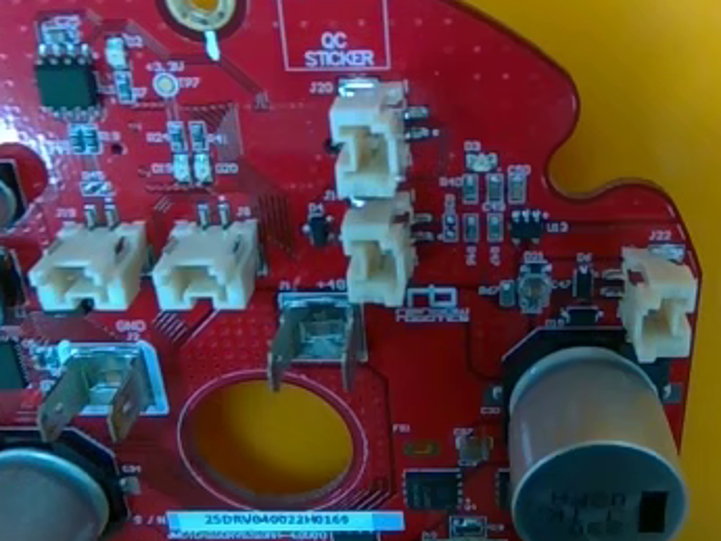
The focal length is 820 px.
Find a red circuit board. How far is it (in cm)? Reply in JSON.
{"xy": [268, 92], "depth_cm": 7.5}
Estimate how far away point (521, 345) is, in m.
0.086
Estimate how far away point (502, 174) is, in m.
0.079
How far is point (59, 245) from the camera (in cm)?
8.0
